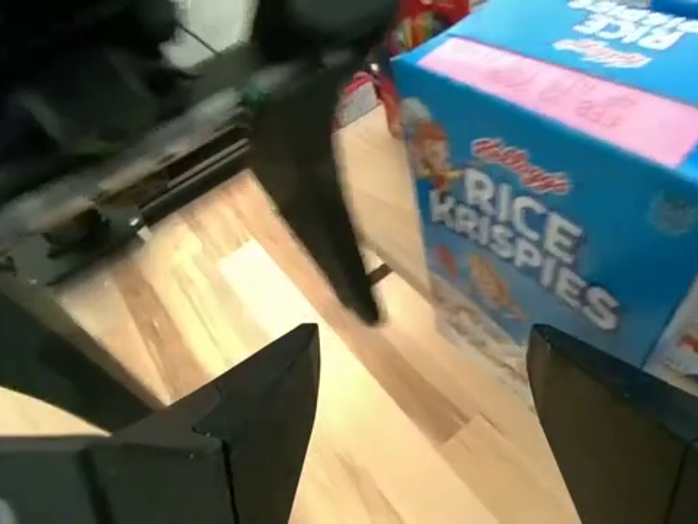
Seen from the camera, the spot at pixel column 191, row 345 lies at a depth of 41.3 cm.
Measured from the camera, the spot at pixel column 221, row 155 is 56.0 cm away.
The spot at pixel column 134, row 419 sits 12.1 cm from the camera.
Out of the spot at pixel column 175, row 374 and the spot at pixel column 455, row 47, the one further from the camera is the spot at pixel column 175, row 374.
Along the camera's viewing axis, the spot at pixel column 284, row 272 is 44.1 cm out.
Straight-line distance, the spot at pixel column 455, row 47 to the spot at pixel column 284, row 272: 35.1 cm.
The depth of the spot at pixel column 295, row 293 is 42.2 cm.
